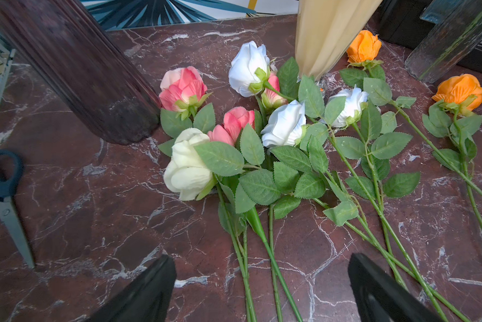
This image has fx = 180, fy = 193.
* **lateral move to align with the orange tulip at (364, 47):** 20.9cm to the right
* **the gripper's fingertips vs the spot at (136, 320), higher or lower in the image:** higher
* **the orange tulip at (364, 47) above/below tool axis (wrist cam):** 10.5cm up
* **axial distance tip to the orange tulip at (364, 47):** 36.2cm
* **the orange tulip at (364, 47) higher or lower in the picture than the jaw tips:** higher
